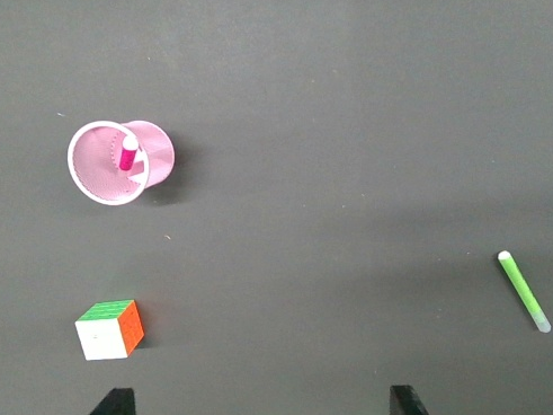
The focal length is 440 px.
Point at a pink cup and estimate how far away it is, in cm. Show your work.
Pixel: (97, 143)
Edges: (68, 162), (174, 162)
Apparent size = 174 - 68 = 106 px
True size ≈ 12.2 cm
Distance from the camera = focal length · true size / apparent size = 440 · 12.2 / 106 = 50.6 cm
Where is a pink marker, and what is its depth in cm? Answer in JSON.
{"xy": [128, 142], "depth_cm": 45.2}
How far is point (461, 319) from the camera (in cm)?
60.4
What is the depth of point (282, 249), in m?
0.590
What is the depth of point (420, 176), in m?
0.546
